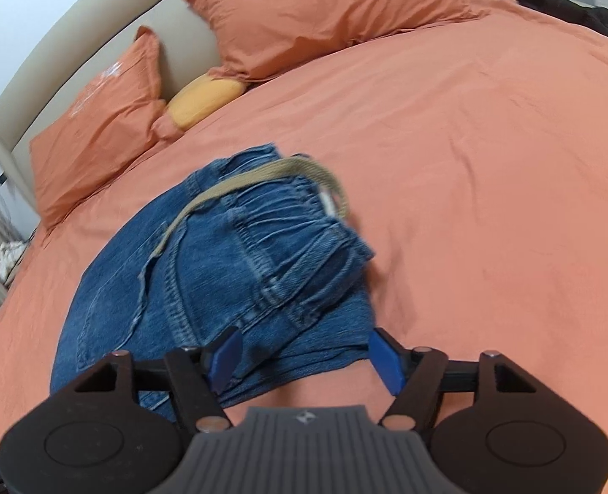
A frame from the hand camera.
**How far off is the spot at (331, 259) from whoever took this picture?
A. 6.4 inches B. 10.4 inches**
A

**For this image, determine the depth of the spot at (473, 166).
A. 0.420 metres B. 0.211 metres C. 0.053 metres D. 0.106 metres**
B

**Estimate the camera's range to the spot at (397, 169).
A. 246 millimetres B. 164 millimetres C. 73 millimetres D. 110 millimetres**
A

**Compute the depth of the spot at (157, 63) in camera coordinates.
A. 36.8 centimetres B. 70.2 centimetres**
B

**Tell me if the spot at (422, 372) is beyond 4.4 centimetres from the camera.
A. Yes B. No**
A

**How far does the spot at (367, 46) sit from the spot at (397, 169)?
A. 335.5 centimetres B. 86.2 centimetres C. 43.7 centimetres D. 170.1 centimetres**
C

